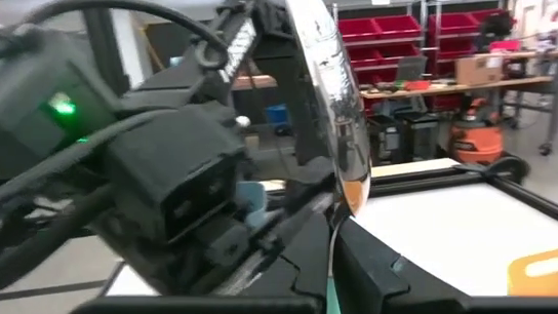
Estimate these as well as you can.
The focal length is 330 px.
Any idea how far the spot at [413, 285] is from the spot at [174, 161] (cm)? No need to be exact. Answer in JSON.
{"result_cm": 11}
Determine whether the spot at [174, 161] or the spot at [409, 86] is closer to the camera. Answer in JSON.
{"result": "spot at [174, 161]"}
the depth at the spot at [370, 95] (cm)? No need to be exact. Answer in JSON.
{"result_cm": 323}
